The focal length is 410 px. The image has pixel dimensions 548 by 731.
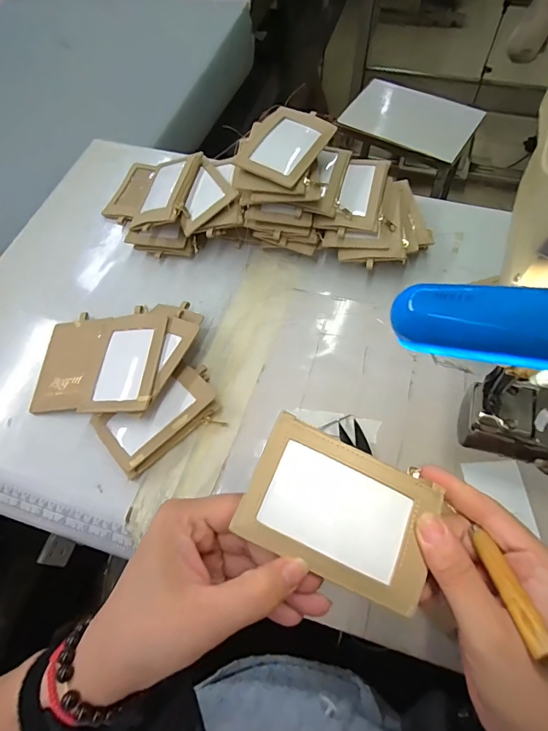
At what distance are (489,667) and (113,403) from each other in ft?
1.11

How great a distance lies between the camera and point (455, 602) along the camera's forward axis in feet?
0.68

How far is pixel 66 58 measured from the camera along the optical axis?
1.04m

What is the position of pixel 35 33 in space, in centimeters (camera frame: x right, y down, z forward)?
(-57.9, -80.4, 100.1)

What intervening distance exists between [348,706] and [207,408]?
0.28 m

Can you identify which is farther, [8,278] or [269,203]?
[8,278]

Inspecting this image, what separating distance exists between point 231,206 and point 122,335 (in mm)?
190

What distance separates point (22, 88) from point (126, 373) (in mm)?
975

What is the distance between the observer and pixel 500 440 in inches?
10.40

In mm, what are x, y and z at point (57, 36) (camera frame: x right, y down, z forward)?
(-536, -812, 1019)

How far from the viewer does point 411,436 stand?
0.41 meters

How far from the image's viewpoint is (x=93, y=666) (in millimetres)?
205

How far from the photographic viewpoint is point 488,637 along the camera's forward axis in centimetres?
19.4

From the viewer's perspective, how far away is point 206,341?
0.47 meters

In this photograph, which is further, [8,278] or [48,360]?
[8,278]

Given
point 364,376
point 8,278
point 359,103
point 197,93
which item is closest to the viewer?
point 364,376

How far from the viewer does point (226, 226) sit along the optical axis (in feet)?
1.55

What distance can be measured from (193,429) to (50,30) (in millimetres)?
1166

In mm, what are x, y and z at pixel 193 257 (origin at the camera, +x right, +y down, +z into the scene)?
(-101, -135, 518)

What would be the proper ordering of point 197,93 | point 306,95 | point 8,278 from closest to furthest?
1. point 8,278
2. point 197,93
3. point 306,95

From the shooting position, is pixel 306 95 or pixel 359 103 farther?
pixel 306 95

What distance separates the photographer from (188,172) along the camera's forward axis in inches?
19.57

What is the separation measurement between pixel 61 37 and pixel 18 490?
45.46 inches
